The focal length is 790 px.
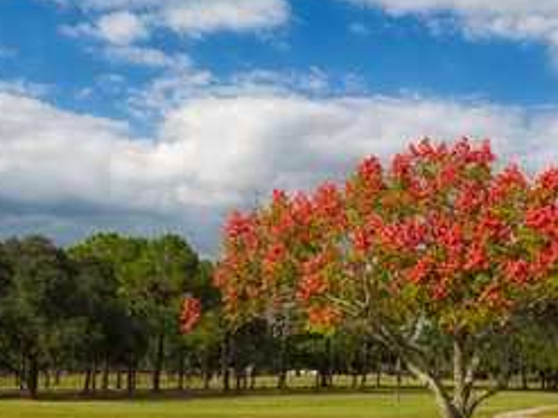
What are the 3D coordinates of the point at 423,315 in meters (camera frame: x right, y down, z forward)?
(3.05, 2.25, 16.68)

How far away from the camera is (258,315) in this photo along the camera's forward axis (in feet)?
63.8

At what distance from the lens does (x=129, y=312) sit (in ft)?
218

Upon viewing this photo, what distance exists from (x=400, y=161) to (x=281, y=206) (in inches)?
111

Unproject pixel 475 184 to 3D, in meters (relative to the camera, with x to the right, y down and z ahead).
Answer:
(4.25, -0.58, 17.09)

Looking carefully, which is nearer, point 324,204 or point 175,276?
point 324,204

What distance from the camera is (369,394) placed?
66.5m

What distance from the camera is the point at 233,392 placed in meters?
69.1

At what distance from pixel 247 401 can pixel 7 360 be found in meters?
18.3

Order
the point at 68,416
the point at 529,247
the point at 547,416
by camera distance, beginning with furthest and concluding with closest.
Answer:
the point at 547,416 > the point at 68,416 > the point at 529,247

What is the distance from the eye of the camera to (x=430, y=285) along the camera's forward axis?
610 inches

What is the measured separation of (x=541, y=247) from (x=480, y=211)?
5.24ft

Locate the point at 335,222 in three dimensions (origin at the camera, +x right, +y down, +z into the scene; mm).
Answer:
(1237, 298, 17483)

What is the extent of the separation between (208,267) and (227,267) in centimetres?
5769

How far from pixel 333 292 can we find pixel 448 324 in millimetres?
2756

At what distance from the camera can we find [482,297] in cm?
1515

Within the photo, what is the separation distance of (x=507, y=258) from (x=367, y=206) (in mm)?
3397

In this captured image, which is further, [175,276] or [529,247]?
[175,276]

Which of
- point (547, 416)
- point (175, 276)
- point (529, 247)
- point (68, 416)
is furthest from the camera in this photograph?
point (175, 276)

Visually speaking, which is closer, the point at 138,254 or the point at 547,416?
the point at 547,416

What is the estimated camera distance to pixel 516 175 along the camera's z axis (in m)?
16.8

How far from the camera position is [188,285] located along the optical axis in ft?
235

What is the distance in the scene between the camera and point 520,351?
24392 millimetres
